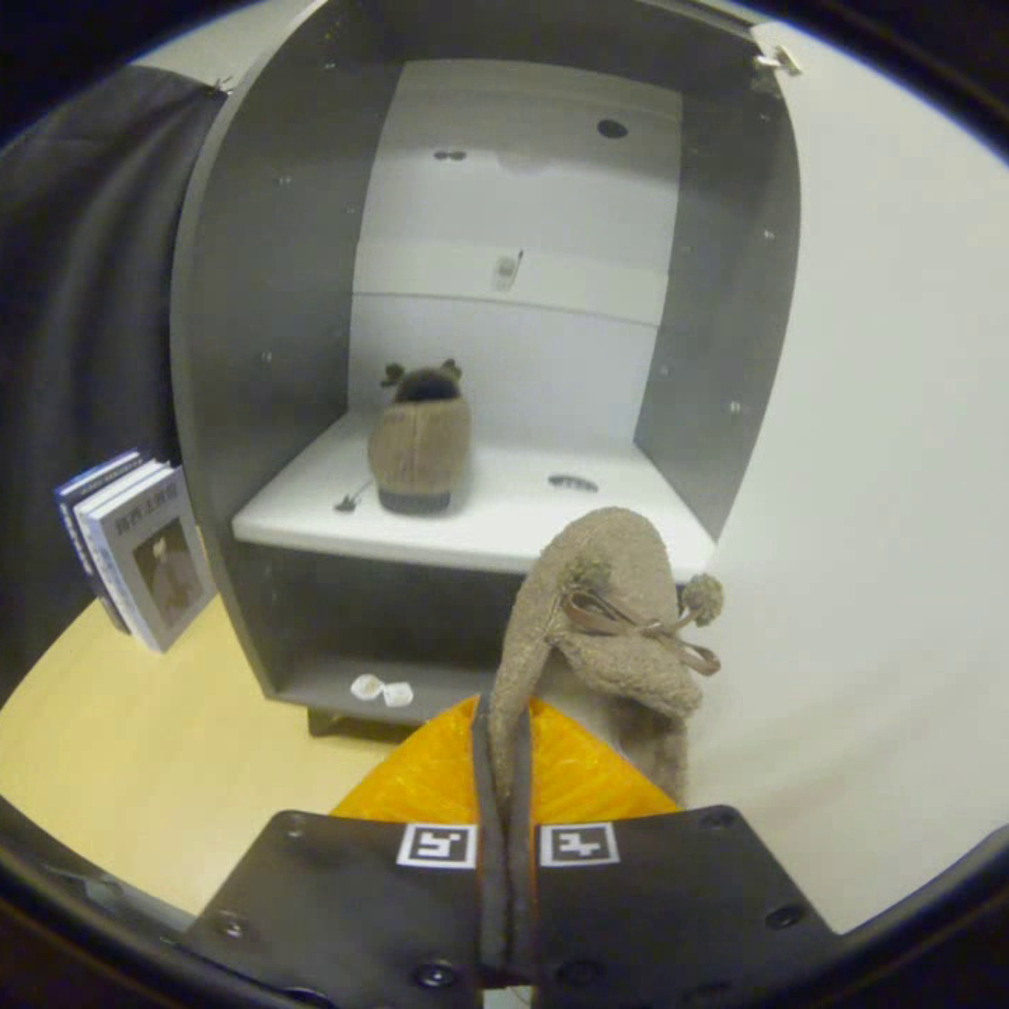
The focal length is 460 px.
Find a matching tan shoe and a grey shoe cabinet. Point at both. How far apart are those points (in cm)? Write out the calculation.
Matching tan shoe: pixel (421, 446), depth ≈ 28.0 cm
Grey shoe cabinet: pixel (258, 349), depth ≈ 26.4 cm
Gap across the image ≈ 14.5 cm
Depth gap = 28.0 − 26.4 = 1.6 cm
Total distance = √(gap across the image² + depth gap²) = √(14.5² + 1.6²) = 14.6 cm
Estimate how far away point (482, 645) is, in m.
0.456
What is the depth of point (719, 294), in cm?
31.5
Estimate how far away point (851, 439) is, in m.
0.179
